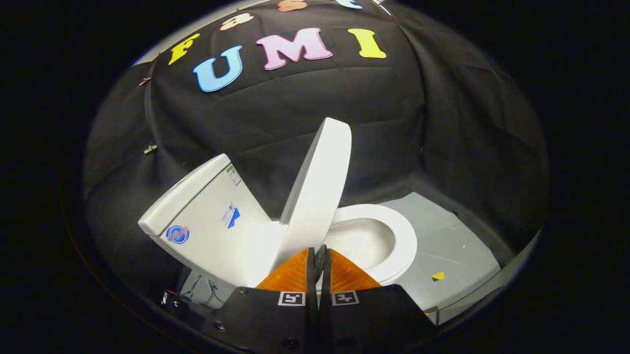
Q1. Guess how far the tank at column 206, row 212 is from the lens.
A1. 29.0 cm

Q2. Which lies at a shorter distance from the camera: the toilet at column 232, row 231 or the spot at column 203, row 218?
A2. the spot at column 203, row 218

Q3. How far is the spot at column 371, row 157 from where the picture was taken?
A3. 88.5 cm

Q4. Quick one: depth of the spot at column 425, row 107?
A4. 72.5 cm

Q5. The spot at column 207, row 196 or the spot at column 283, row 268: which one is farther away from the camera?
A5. the spot at column 207, row 196

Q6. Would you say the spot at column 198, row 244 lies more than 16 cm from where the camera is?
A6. yes

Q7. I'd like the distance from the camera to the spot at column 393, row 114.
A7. 74.6 cm

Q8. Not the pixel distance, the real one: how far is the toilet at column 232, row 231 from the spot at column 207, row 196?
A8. 11.9 cm

